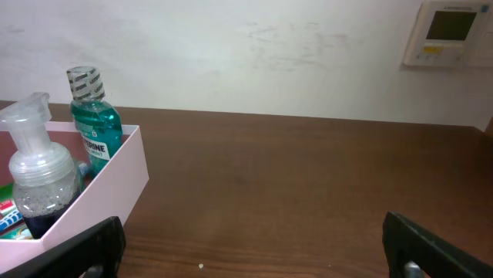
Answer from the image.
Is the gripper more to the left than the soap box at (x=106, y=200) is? No.
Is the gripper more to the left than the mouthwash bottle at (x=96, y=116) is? No.
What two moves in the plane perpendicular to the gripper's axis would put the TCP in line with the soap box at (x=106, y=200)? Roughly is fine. 15 centimeters to the left, then 10 centimeters down.
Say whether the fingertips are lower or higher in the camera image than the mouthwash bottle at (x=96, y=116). Lower.
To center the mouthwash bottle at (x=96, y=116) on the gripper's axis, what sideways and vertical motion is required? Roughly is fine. 18 centimeters to the left, then 3 centimeters down.
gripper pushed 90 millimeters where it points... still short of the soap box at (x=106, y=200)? Yes.
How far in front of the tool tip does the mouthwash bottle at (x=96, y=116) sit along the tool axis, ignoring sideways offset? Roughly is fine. ~20 centimeters.
